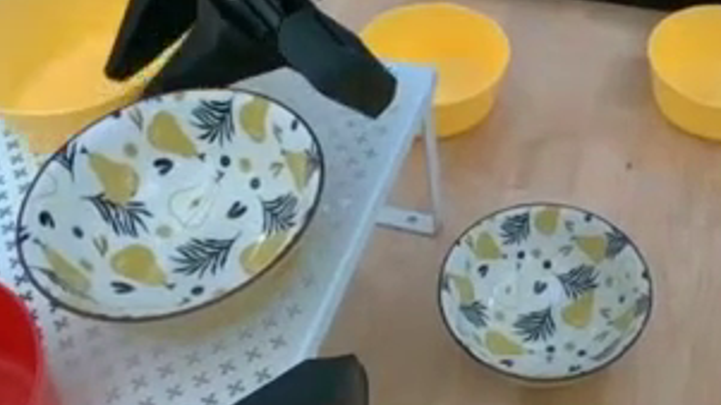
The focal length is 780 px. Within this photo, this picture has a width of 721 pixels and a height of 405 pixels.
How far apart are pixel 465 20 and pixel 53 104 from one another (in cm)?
34.3

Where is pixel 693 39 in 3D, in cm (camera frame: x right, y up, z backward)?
(26.7, 13.1, -59.4)

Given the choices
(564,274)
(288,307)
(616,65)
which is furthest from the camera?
(616,65)

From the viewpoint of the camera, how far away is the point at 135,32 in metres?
0.37

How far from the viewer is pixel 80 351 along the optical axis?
34.2 cm

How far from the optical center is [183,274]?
35.2 centimetres

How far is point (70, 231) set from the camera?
340 millimetres

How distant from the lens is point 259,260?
346 millimetres

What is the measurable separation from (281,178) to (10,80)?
14.7 cm

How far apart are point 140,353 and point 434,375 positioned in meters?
0.19

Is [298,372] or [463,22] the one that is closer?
[298,372]

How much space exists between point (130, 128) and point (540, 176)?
297 millimetres

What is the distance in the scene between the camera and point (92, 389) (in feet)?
1.08

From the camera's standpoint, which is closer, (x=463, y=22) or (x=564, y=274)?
(x=564, y=274)

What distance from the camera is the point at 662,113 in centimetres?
57.4

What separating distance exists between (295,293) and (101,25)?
0.19m

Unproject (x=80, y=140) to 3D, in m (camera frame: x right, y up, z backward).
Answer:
(-0.116, 0.026, -0.349)

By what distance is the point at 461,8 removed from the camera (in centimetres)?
63.1

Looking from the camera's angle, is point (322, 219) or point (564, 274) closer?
point (322, 219)

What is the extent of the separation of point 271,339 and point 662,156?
1.139ft

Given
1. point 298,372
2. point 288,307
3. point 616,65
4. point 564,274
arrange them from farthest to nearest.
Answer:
point 616,65, point 564,274, point 288,307, point 298,372

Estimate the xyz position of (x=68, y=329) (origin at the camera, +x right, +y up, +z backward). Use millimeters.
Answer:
(-123, -55, -351)

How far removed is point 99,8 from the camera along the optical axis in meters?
0.43
